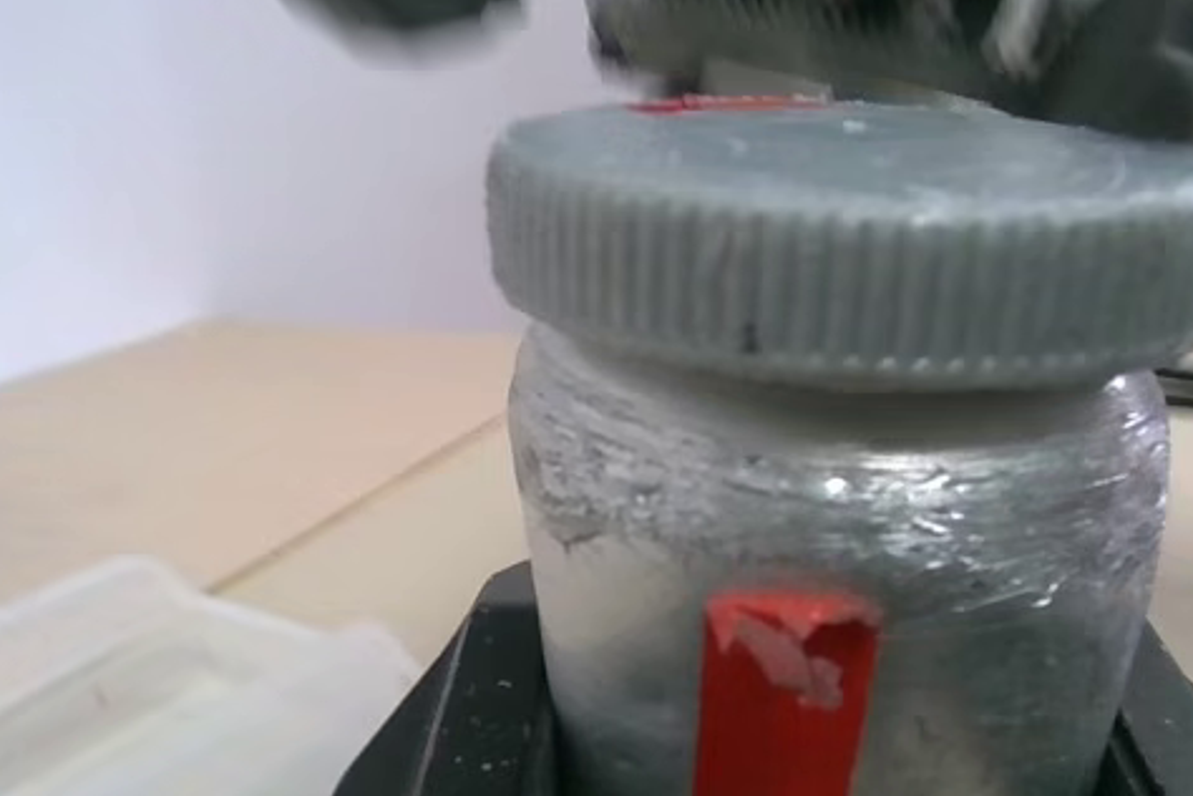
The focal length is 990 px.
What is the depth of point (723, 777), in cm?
6.0
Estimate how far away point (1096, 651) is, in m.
0.061
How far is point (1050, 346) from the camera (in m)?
0.053
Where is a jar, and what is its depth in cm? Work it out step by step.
Pixel: (821, 744)
Endpoints: (539, 603), (1148, 603)
Size in the image = 1148 - 539 = 609 px
Physical size: about 3.9 cm
Depth = focal length * physical size / size in the image = 990 * 3.9 / 609 = 6.3 cm
